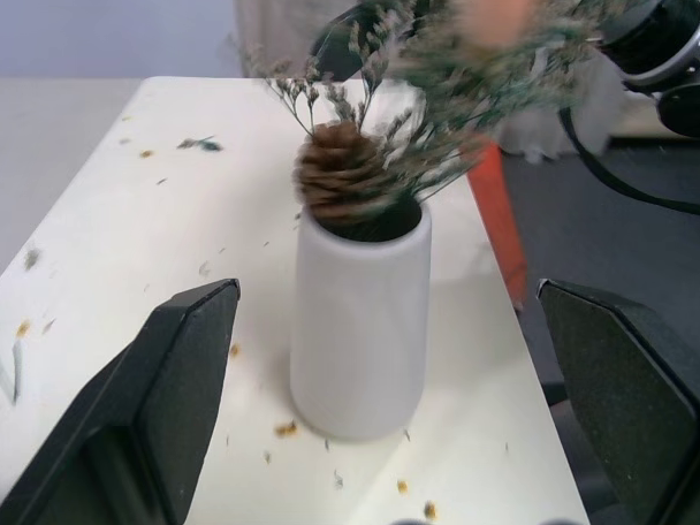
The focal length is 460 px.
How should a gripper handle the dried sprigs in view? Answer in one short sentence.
Hold them gently by the stems, since the dry tips can easily break off.
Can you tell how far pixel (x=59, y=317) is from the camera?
Somewhere near 31.0 centimeters.
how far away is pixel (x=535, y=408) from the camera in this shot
It's roughly 26.7 centimeters from the lens.
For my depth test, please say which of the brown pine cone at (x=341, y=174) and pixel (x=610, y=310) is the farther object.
The more distant is the brown pine cone at (x=341, y=174).
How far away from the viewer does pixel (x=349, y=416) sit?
Roughly 23.0 centimeters from the viewpoint.
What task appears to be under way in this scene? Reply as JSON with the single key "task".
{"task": "arranging dried plants in a vase"}
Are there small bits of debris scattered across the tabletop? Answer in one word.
Yes
